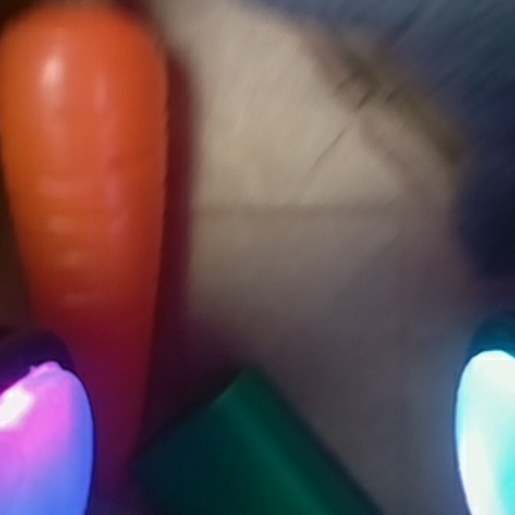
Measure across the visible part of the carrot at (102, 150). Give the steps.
Physical span ≈ 2.8 cm
Edge pixels: (0, 150), (166, 150)
Apparent span = 166 − 0 = 166 px
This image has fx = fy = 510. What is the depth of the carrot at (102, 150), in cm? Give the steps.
Distance = focal length × physical span / apparent span = 510 × 2.8 / 166 = 8.6 cm
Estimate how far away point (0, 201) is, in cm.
10.5
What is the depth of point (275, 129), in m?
0.097
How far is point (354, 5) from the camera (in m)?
0.056
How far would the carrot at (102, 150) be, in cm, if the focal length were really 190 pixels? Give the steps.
Distance = focal length × physical span / apparent span = 190 × 2.8 / 166 = 3.2 cm
